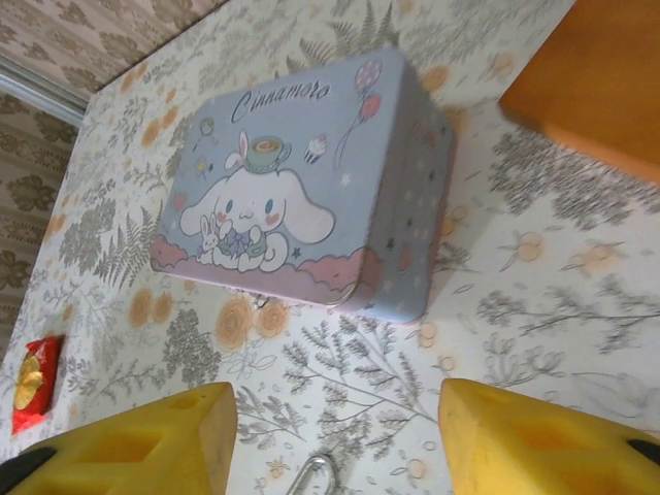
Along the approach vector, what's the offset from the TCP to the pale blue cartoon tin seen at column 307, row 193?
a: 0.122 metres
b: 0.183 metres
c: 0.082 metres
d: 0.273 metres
a
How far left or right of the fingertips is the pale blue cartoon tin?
0.013 metres left.
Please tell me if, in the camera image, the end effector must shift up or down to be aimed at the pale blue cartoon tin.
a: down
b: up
b
